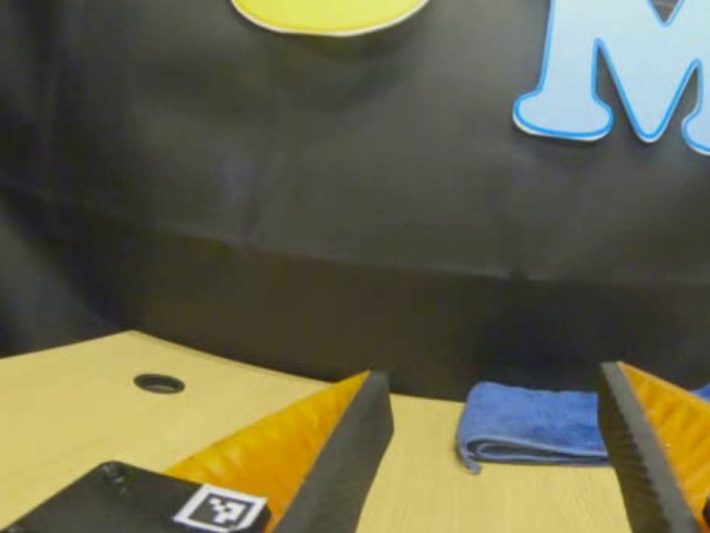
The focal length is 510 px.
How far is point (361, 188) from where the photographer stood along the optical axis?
1.904 ft

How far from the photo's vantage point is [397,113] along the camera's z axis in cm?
56.5

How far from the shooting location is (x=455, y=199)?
0.561m

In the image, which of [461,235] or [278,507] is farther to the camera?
[461,235]

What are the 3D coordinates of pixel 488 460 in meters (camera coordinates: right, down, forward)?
(0.112, 0.217, 0.440)

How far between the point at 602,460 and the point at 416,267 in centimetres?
31.6

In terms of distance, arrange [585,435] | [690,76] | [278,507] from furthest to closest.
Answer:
[690,76]
[585,435]
[278,507]

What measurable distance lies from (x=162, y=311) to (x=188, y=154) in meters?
0.246

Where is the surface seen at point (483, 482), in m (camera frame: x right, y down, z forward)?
(0.098, 0.225, 0.405)

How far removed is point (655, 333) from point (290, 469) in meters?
0.572

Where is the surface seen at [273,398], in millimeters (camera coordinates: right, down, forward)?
(-102, 178, 571)

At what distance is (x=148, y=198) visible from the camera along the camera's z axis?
630 millimetres

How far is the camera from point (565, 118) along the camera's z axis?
0.526m

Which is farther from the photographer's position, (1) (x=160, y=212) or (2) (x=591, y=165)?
(1) (x=160, y=212)

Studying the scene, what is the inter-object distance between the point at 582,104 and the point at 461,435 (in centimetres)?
44.9

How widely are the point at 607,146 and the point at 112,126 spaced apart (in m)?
0.664

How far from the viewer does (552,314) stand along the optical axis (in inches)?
21.89

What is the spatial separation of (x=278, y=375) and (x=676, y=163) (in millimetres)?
595

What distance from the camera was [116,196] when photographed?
0.638 m

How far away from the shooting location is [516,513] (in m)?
0.347

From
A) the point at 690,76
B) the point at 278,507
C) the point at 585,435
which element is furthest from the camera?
the point at 690,76

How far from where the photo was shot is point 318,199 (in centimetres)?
59.0
